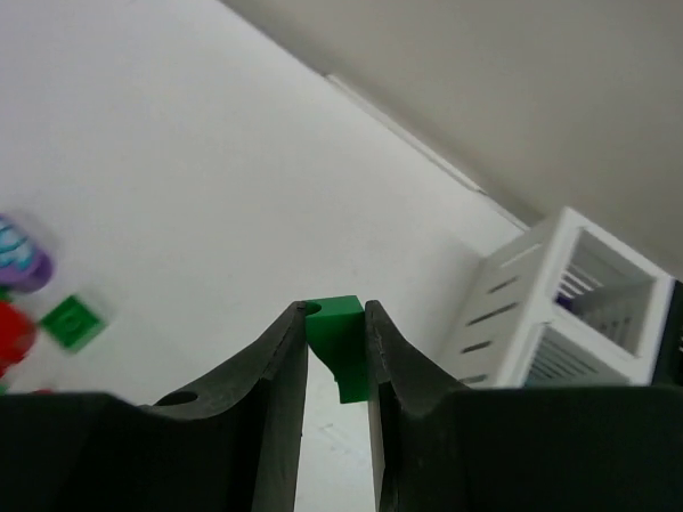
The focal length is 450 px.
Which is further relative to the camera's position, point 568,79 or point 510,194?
point 510,194

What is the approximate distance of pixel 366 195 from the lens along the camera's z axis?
0.463 m

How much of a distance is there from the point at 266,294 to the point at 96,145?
0.681 ft

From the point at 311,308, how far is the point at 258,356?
2.06 inches

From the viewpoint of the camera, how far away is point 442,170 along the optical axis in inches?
19.63

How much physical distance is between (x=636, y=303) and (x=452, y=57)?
272 mm

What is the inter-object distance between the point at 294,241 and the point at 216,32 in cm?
25.4

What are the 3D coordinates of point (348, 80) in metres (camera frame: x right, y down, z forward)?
(0.008, -0.203, 0.518)

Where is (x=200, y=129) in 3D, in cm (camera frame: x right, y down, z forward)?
(-13.9, -12.4, 44.4)

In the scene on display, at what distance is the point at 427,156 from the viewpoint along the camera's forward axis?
19.70 inches

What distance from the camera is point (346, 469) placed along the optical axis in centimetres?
37.1

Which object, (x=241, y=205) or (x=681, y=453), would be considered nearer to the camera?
(x=681, y=453)

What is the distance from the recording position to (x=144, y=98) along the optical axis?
1.446ft

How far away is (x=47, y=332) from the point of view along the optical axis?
1.098 feet

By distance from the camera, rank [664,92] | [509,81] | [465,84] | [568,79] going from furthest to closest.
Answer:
1. [465,84]
2. [509,81]
3. [568,79]
4. [664,92]

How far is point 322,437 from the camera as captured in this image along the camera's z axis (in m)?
0.375

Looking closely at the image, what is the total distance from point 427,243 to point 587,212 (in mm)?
178

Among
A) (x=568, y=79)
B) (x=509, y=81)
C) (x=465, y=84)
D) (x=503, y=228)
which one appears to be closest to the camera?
(x=568, y=79)

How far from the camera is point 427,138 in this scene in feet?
1.694

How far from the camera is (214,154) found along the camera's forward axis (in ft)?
1.439

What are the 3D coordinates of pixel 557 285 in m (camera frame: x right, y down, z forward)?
(0.157, 0.022, 0.324)

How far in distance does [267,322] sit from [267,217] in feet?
0.329

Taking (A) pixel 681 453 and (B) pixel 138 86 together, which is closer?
(A) pixel 681 453
